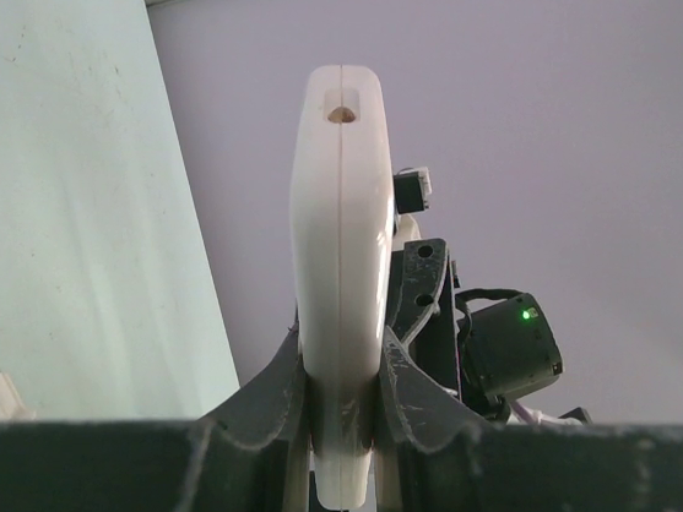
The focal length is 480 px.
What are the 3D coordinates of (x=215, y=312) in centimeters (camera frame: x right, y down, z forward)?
(-18.9, 8.6, 72.1)

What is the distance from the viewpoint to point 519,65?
784 mm

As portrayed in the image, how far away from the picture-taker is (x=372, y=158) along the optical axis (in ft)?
0.273

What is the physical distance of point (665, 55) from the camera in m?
0.773

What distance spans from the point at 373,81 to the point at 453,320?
0.527ft

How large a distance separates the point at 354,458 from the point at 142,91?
2.123 ft

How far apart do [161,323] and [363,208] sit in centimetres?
49.5

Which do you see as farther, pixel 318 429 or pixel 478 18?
pixel 478 18

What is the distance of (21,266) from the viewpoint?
0.327 metres

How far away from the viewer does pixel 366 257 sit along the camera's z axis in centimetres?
8.2

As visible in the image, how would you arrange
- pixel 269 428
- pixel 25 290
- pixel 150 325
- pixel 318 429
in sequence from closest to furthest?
pixel 269 428 < pixel 318 429 < pixel 25 290 < pixel 150 325

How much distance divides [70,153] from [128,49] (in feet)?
0.886

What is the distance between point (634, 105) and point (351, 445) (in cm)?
86.9

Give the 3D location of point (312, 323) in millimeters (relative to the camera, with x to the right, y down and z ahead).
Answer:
(-6, 13, 93)

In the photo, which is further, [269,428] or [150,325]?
[150,325]

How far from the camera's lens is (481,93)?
78.8 centimetres

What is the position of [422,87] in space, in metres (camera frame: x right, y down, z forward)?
(0.134, -0.279, 0.793)

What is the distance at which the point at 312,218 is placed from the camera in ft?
0.260

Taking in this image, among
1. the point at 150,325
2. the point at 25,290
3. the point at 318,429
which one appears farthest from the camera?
the point at 150,325

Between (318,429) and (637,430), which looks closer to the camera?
(637,430)

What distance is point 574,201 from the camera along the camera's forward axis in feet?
2.570

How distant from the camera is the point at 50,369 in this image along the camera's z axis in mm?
331

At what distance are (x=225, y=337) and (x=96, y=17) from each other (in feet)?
1.484
